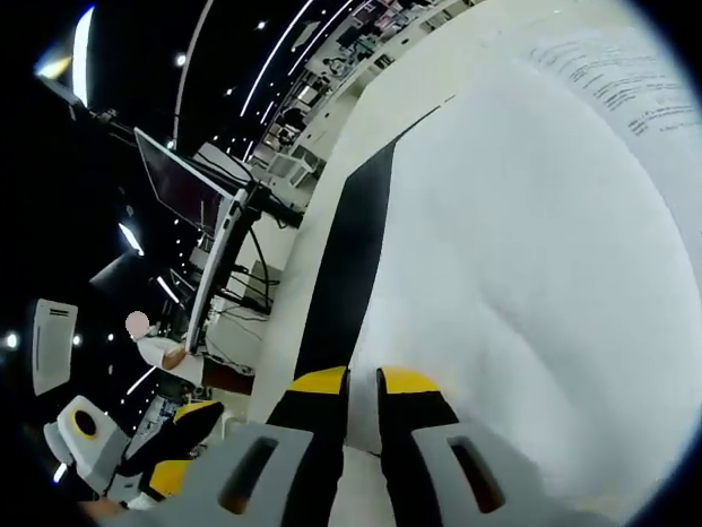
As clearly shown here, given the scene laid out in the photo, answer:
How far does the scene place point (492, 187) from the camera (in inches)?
4.52

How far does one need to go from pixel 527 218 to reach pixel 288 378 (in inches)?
10.02

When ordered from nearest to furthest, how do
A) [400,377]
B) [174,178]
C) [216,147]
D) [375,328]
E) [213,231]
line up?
[400,377], [375,328], [174,178], [213,231], [216,147]

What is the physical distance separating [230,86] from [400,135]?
16.281 feet

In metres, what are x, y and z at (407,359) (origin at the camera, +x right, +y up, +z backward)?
(0.030, -0.051, -0.118)

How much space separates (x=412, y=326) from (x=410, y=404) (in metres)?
0.052

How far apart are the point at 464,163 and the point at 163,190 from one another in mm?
581

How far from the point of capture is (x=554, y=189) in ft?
0.255

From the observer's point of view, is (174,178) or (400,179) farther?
(174,178)

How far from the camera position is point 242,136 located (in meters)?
4.491

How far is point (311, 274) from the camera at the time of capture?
299 mm

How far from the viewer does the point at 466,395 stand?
80 mm

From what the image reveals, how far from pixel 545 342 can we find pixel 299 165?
10.273 feet

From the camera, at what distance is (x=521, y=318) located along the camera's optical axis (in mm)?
75

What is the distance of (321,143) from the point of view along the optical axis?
2.368m

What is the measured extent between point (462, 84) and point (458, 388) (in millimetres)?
297

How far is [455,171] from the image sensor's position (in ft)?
0.493

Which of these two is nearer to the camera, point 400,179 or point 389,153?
point 400,179

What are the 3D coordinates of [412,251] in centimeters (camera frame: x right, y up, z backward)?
(4.1, 0.8, -15.5)

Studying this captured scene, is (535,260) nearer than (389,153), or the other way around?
(535,260)

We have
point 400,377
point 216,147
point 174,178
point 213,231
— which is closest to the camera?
point 400,377

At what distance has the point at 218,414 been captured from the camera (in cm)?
13.4

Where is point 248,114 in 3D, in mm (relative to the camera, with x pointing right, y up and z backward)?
(-2379, 3410, -4334)
